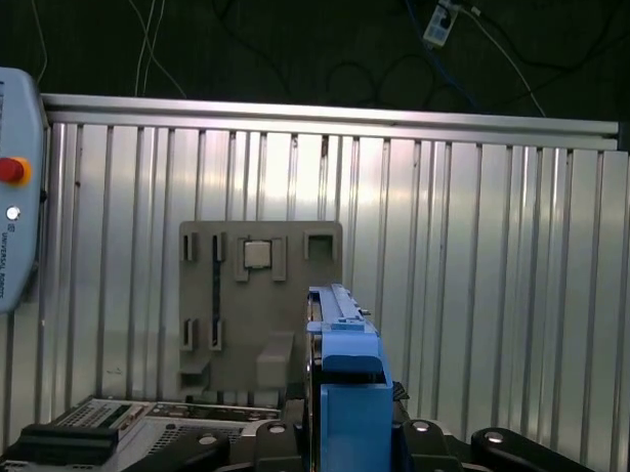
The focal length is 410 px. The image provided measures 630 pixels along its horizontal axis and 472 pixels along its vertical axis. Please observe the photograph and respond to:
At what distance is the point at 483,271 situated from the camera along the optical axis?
527mm

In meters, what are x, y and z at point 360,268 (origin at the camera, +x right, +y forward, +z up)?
(0.058, 0.527, -0.042)

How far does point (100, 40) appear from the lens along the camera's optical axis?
1.378 meters

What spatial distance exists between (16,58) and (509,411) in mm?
1748

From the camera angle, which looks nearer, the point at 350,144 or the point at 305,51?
the point at 350,144

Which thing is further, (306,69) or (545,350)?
(306,69)

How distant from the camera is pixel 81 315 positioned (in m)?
0.526

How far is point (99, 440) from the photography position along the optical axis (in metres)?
0.384

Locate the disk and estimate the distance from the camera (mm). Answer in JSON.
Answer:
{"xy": [343, 346], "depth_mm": 121}

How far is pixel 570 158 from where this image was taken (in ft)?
1.750

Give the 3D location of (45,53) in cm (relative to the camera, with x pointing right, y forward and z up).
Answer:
(-91.9, 138.4, 62.3)

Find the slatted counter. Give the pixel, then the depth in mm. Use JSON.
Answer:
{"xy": [481, 281], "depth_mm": 527}

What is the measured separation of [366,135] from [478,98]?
1.029 m

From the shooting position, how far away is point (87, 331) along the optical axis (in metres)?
0.525

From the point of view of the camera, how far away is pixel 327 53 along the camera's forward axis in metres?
1.368

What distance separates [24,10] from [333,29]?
1054 mm

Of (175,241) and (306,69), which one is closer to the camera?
(175,241)

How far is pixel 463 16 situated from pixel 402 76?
29.2 cm

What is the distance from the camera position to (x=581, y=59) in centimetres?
138.0

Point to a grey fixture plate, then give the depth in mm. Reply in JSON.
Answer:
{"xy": [260, 300], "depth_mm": 517}
